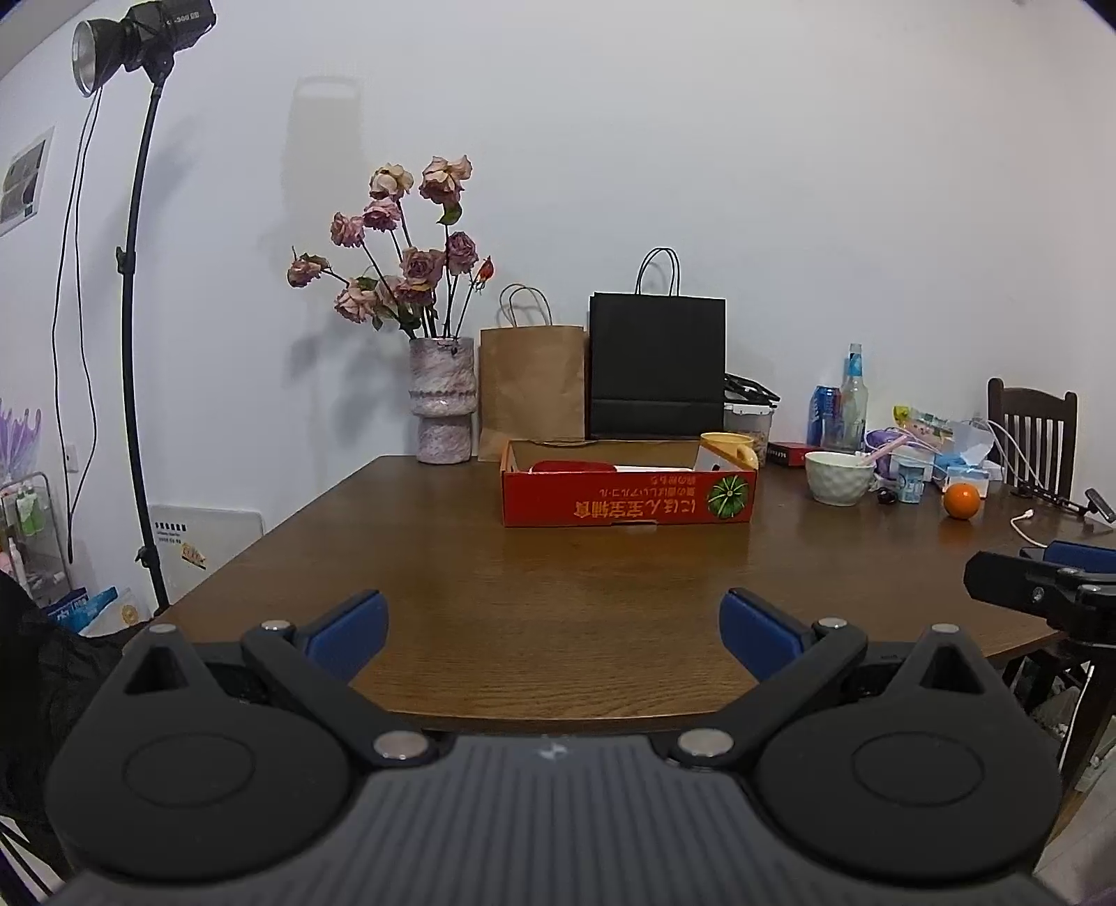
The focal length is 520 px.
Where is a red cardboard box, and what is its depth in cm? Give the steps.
Position in the image: (683, 482)
Endpoints: (501, 483), (756, 483)
Span in the image = 756 − 501 = 255 px
True span ≈ 32.8 cm
Depth = focal length × true span / span in the image = 520 × 32.8 / 255 = 66.9 cm
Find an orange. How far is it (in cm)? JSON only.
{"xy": [962, 498], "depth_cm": 63.3}
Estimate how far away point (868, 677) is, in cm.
8.0
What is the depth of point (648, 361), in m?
0.944
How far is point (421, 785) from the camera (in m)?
0.051
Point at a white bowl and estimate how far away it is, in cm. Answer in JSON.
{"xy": [838, 479], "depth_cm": 70.8}
